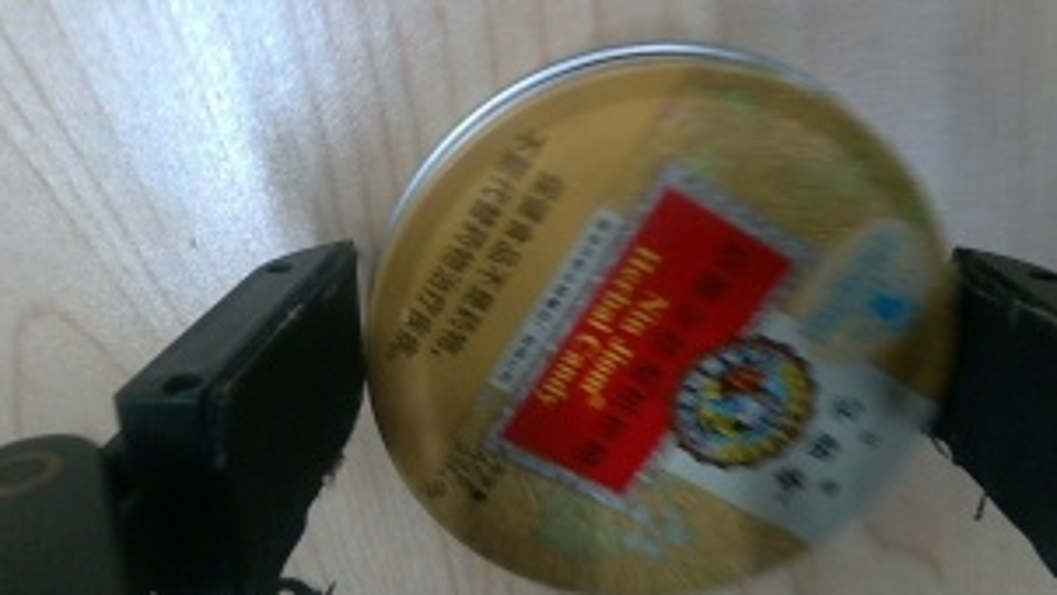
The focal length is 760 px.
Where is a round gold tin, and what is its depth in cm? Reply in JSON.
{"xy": [670, 414], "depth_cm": 9.3}
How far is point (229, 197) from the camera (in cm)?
10.2
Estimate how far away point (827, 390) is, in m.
0.093
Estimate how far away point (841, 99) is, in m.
0.103
